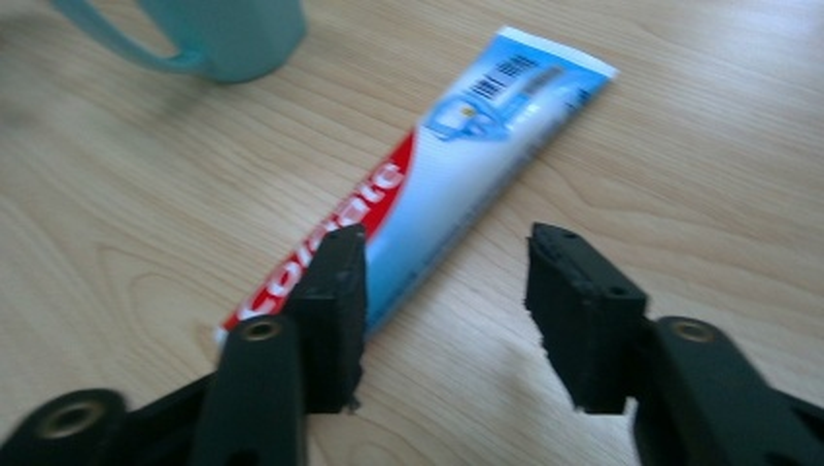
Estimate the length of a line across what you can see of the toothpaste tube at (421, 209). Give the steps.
True span ~ 3.7 cm
Opposite edges: (378, 168), (454, 240)
Span in pixels = sqrt((454 - 378)**2 + (240 - 168)**2) = 105 px
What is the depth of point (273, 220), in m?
0.185
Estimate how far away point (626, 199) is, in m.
0.164
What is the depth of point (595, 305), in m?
0.071
